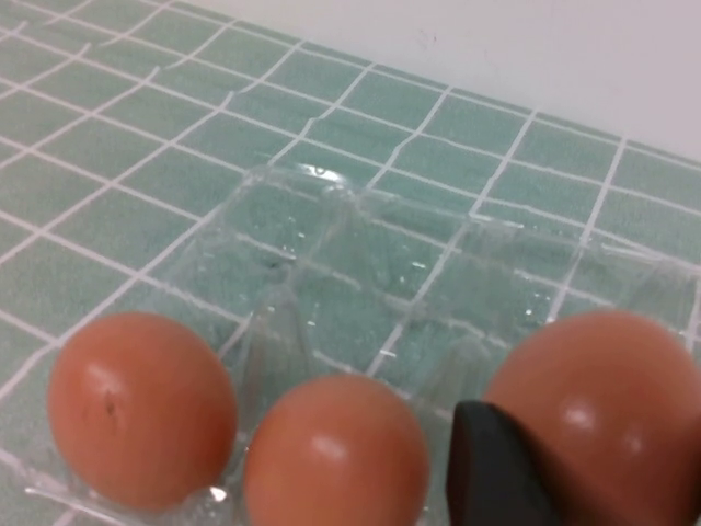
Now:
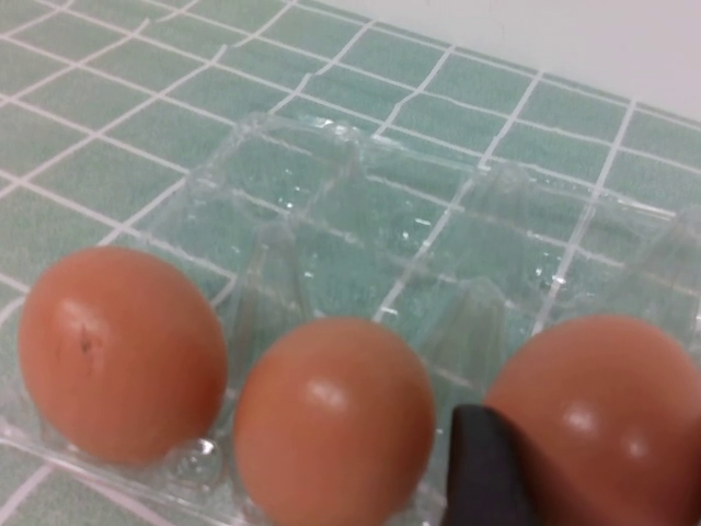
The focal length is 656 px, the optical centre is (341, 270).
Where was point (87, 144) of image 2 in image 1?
[103, 193]
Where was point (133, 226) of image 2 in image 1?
[148, 274]
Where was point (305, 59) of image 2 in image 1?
[308, 104]
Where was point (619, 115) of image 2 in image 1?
[610, 154]
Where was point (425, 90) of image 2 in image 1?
[423, 132]
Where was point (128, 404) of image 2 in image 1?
[148, 459]
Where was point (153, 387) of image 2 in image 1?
[171, 443]
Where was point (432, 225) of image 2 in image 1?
[429, 268]
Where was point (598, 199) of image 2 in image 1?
[585, 243]
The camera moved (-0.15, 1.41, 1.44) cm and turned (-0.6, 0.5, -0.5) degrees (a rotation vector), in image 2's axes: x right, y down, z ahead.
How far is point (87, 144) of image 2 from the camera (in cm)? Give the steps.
In image 1: (103, 193)
Lens distortion: small
With the camera's turn undone = (103, 193) rotated by (0.6, -0.5, 0.5) degrees = (97, 184)
Parallax in y = 184 - 144 = 40 px
Pixels from centre = 184 - 270 = -86 px
Depth = (focal length * move down - pixels from centre * move ahead) / parallax = (656 * 1.41 - (-86) * 1.44) / 40 = (924.96 - (-123.84)) / 40 = 1048.8 / 40 = 26.2 cm
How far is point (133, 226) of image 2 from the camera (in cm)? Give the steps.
In image 1: (148, 274)
Lens distortion: small
With the camera's turn undone = (148, 274) rotated by (0.6, -0.5, 0.5) degrees = (142, 265)
Parallax in y = 265 - 226 = 39 px
Pixels from centre = 265 - 270 = -5 px
Depth = (focal length * move down - pixels from centre * move ahead) / parallax = (656 * 1.41 - (-5) * 1.44) / 39 = (924.96 - (-7.2)) / 39 = 932.16 / 39 = 23.9 cm
